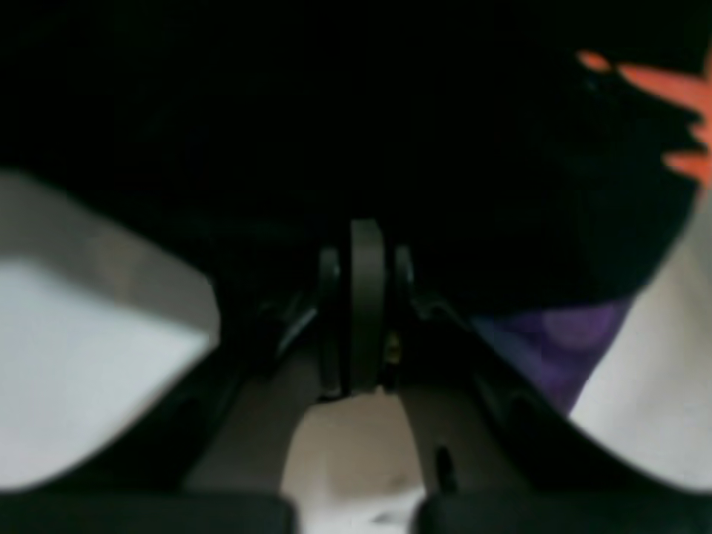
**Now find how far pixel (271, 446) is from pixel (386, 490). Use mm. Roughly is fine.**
60 mm

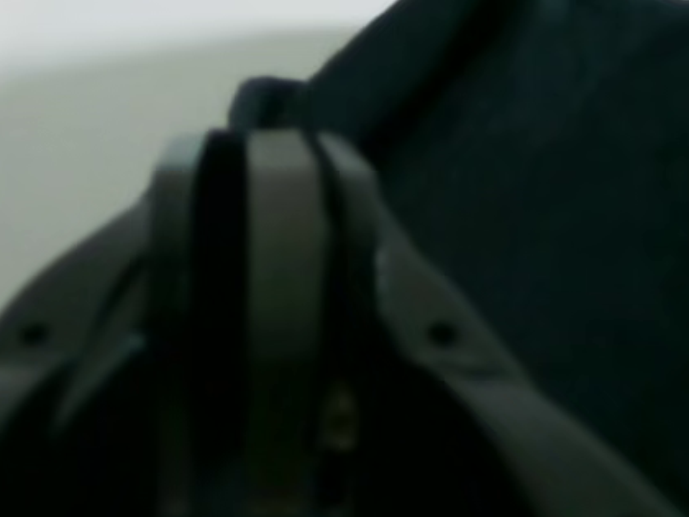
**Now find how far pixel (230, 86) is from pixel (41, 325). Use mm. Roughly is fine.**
142 mm

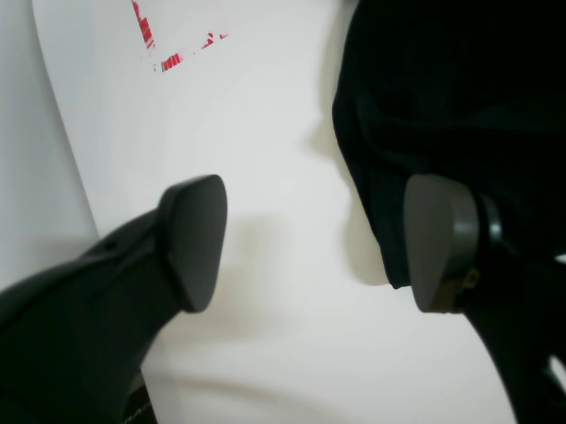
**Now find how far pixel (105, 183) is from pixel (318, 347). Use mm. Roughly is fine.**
273 mm

